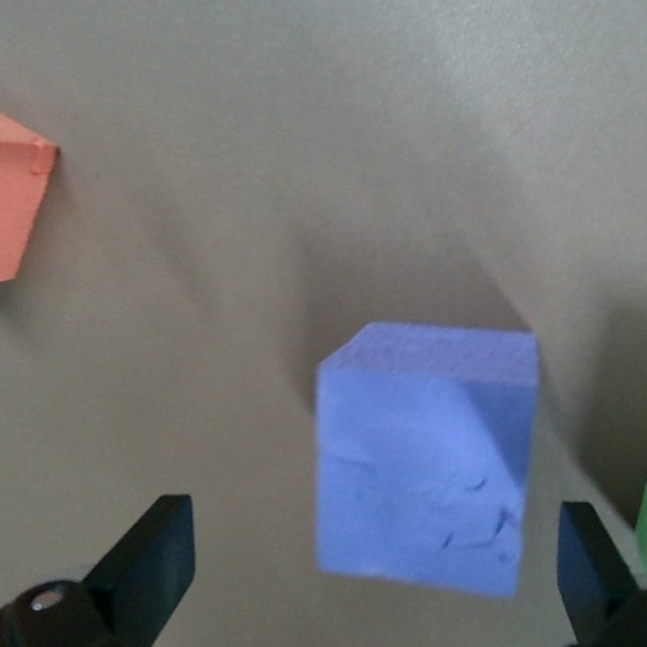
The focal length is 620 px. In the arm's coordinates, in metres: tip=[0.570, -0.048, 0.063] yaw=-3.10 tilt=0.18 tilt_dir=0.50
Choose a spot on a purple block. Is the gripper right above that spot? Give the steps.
Purple block: at (426, 459)
Where the gripper would land: (385, 511)
Error right in the picture ≈ 0.012 m
Error up in the picture ≈ 0.016 m
Picture right, in the arm's axes = (cos(yaw), sin(yaw)) = (cos(-3.10), sin(-3.10)) = (-0.999, -0.042)
Picture up, in the arm's axes = (-sin(yaw), cos(yaw)) = (0.042, -0.999)
Move = error right × picture right + error up × picture up = 0.012 × (-0.999, -0.042) + 0.016 × (0.042, -0.999) = (-0.011, -0.016) m
New position = tip + move = (0.570, -0.048) + (-0.011, -0.016) = (0.559, -0.064) m
Length of the move = √((-0.011)² + (-0.016)²) = 0.019 m
Lined up (within 0.02 m)? 0.019 < 0.02, so yes
